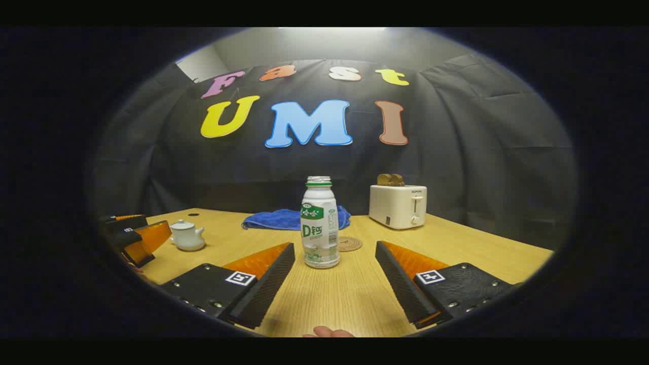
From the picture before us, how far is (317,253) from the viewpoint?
244mm

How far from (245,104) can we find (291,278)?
0.837m

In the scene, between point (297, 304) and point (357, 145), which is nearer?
point (297, 304)

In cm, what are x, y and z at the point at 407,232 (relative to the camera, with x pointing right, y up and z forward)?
(25.3, -13.0, 40.3)

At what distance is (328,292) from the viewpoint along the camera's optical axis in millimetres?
174

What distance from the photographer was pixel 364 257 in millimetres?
279

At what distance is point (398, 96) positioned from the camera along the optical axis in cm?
56.2

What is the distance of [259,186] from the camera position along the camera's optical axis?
0.630 metres

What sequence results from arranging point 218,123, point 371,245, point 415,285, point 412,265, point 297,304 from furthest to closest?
point 218,123
point 371,245
point 297,304
point 412,265
point 415,285

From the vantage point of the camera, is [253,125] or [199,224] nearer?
[199,224]

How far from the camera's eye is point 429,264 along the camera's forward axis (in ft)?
0.270

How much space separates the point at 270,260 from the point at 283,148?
23.11 inches

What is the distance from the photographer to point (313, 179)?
0.244 meters

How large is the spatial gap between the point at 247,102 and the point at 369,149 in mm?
669

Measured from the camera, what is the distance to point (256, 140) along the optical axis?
1.955 feet

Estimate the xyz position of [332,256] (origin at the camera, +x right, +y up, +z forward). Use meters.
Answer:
(0.014, -0.122, 0.249)

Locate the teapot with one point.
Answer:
[187, 235]

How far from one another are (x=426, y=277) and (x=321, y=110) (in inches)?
27.79
